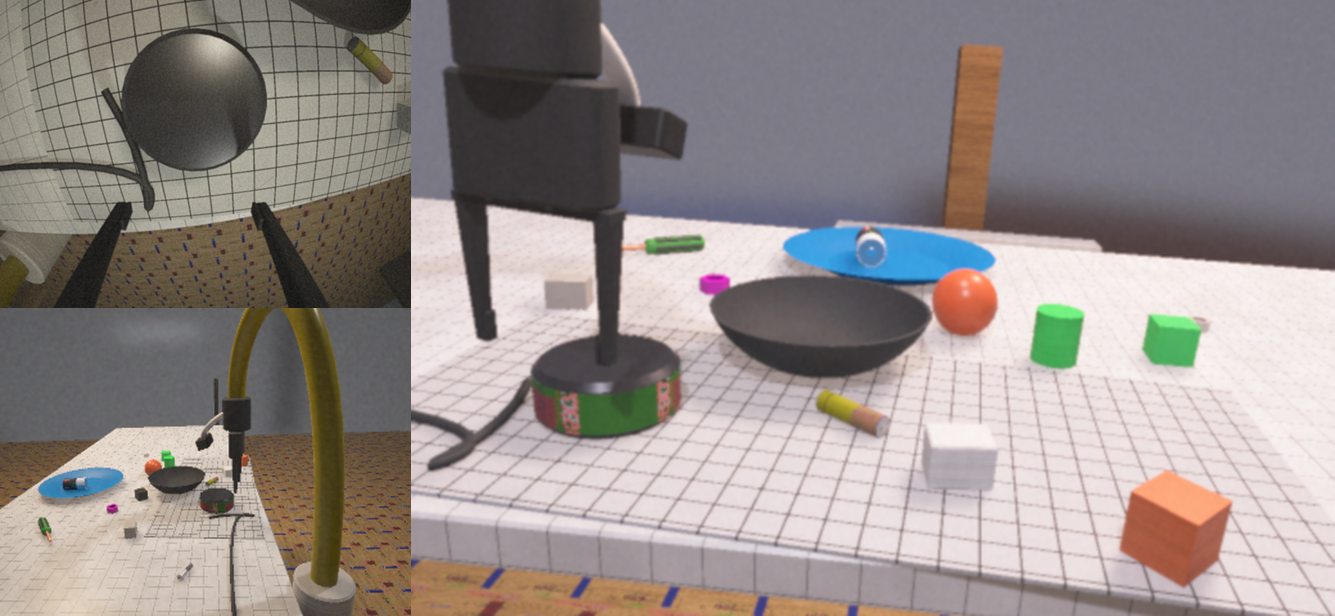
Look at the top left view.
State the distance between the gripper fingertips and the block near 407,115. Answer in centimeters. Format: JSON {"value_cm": 20.9}
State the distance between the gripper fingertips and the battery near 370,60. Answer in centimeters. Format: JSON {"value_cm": 17.0}
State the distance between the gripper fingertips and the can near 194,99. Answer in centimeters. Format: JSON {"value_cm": 5.9}
